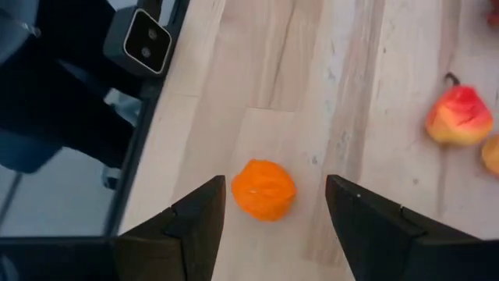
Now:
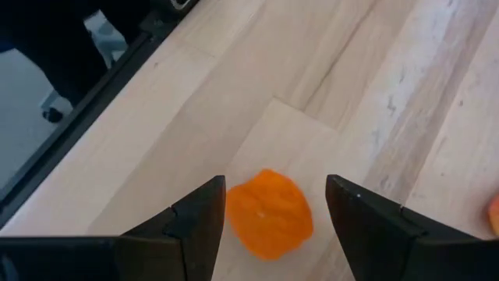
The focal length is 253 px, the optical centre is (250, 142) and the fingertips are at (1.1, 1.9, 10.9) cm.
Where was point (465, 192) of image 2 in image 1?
[406, 119]
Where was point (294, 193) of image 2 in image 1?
[277, 172]
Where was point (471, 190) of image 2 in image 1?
[411, 115]
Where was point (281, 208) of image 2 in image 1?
[269, 184]
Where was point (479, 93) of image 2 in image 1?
[396, 36]
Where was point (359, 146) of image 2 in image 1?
[316, 116]
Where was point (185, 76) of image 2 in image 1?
[182, 118]
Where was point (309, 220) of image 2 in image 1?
[293, 187]
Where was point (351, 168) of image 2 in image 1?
[316, 136]
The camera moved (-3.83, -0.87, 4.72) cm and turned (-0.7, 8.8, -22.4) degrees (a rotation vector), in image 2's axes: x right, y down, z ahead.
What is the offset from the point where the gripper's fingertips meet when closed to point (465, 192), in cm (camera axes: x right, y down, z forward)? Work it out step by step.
In image 1: (406, 119)
Lens distortion: small
Corrected for the turn = (406, 119) rotated by (0.7, -8.8, 22.4) degrees = (355, 167)
Disparity in x = 355 − 465 = -110 px
Pixels from centre = 355 − 250 = 105 px
Depth = (focal length × move right − pixels from centre × move ahead) ÷ disparity = (253 × (-3.83) − 105 × 4.72) ÷ (-110) = (-968.99 − 495.6) ÷ (-110) = -1464.59 ÷ (-110) = 13.3 cm
Right of the camera = (x − centre x) × depth ÷ focal length = (465 − 250) × 13.3 ÷ 253 = 11.3 cm
Down from the camera = (y − centre y) × depth ÷ focal length = (192 − 142) × 13.3 ÷ 253 = 2.6 cm
From the fingertips = (right, down, depth) − fingertips = (11.3, 2.6, 13.3) − (1.1, 1.9, 10.9) = (10.2, 0.7, 2.4) cm
If I closed now, would that point be between the fingertips? no
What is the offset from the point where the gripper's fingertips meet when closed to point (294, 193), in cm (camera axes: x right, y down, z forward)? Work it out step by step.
In image 1: (277, 172)
Lens distortion: small
Corrected for the turn = (277, 172) rotated by (0.7, -8.8, 22.4) degrees = (226, 169)
Disparity in x = 226 − 294 = -68 px
Pixels from centre = 226 − 250 = -24 px
Depth = (focal length × move right − pixels from centre × move ahead) ÷ disparity = (253 × (-3.83) − (-24) × 4.72) ÷ (-68) = (-968.99 − (-113.28)) ÷ (-68) = -855.71 ÷ (-68) = 12.6 cm
Right of the camera = (x − centre x) × depth ÷ focal length = (294 − 250) × 12.6 ÷ 253 = 2.2 cm
Down from the camera = (y − centre y) × depth ÷ focal length = (193 − 142) × 12.6 ÷ 253 = 2.5 cm
From the fingertips = (right, down, depth) − fingertips = (2.2, 2.5, 12.6) − (1.1, 1.9, 10.9) = (1.1, 0.6, 1.7) cm
If I closed now, would that point be between the fingertips? maybe
